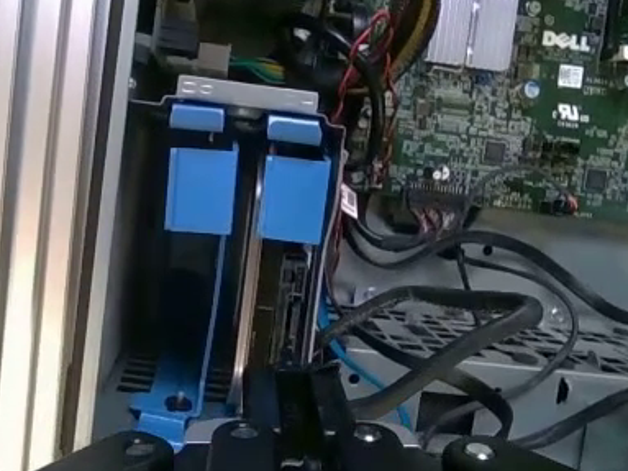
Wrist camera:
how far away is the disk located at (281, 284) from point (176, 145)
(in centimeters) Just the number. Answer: 5.6
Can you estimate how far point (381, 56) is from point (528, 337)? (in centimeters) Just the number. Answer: 16.3
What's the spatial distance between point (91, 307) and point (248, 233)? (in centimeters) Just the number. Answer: 5.7
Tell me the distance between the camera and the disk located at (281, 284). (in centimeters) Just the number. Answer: 21.1
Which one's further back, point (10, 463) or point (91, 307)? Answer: point (10, 463)
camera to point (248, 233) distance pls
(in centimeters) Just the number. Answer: 21.5
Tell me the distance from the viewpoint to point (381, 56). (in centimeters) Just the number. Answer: 27.9
